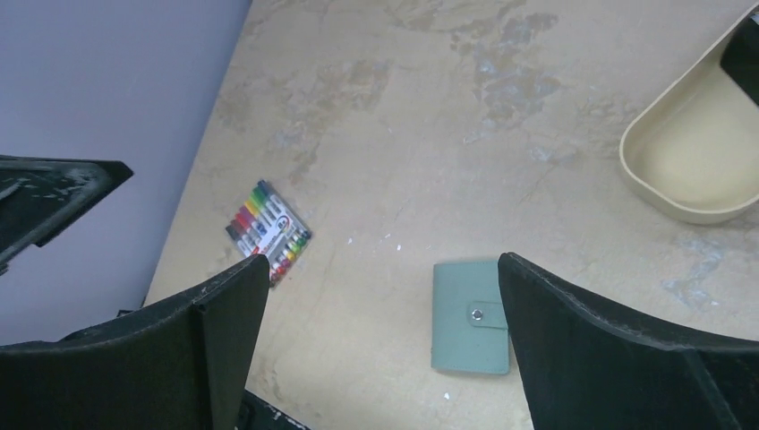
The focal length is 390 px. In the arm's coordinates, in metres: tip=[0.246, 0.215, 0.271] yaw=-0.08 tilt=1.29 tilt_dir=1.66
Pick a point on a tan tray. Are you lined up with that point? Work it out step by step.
Tan tray: pixel (689, 170)
Going straight down, the gripper lands at: (527, 321)
Error right in the image: about 0.149 m
Error up in the image: about 0.115 m
Image right, in the arm's axes = (cos(yaw), sin(yaw)) = (cos(-0.08), sin(-0.08)) = (0.997, -0.080)
Image up, in the arm's axes = (-sin(yaw), cos(yaw)) = (0.080, 0.997)
Move = error right * image right + error up * image up = 0.149 * (0.997, -0.080) + 0.115 * (0.080, 0.997) = (0.158, 0.103) m
Target = tip + move = (0.246, 0.215) + (0.158, 0.103) = (0.404, 0.318) m
Distance to move = sqrt(0.158^2 + 0.103^2) = 0.189 m
Lined up (within 0.02 m)? 0.189 >= 0.02, so no
